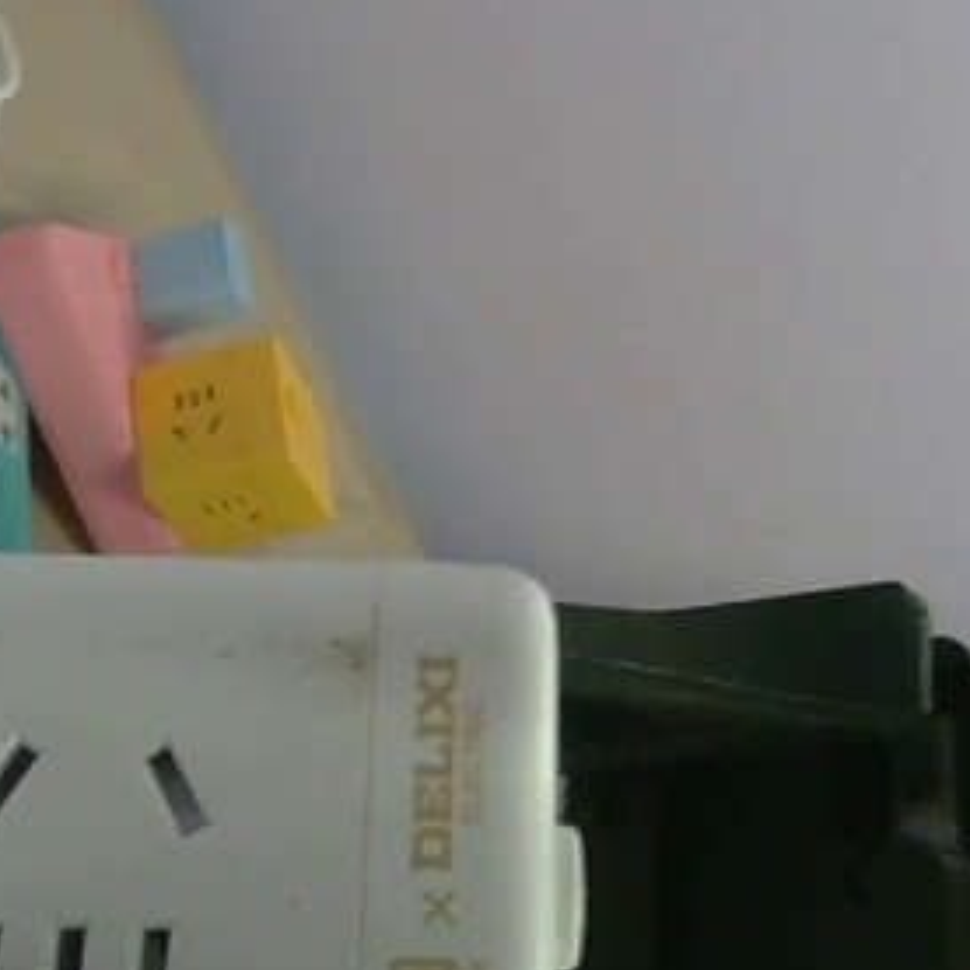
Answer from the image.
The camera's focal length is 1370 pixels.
[request] To nest the adapter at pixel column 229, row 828 onto the pink block at pixel column 50, row 285, which horizontal direction must the adapter move as the camera sees it: right or left?
[reply] Left.
[request] Once the picture is given a quarter turn to the right, is the pink block at pixel column 50, row 285 positioned lower or higher than the adapter?
[reply] Higher.
[request] If the photo is trimmed a little at a time from the top, which of the pink block at pixel column 50, row 285 or the adapter gets cut off first?
[reply] The pink block.
[request] If the pink block at pixel column 50, row 285 and the adapter were slid sideways until both sat on one line of sight from the camera, which would block the view of the other, the adapter or the pink block at pixel column 50, row 285?
[reply] The adapter.
[request] Assuming identical actual sizes, which would cover more pixels: the pink block at pixel column 50, row 285 or the adapter?
[reply] The adapter.
